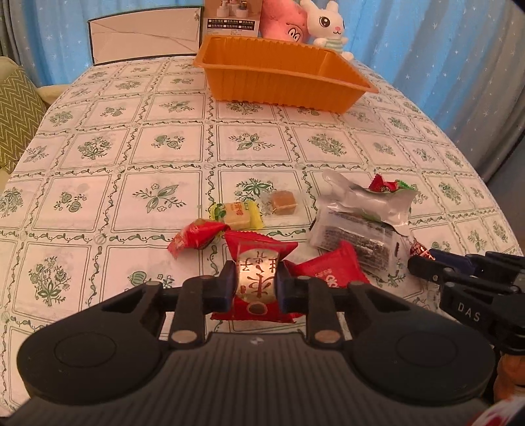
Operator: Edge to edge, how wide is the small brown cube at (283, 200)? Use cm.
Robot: Approximately 2.4 cm.
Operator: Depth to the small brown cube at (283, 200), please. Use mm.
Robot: Approximately 227 mm.
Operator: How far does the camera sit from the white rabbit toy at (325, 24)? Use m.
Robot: Approximately 0.453 m.
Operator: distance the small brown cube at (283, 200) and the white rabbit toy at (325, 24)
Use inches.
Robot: Approximately 20.1 in.
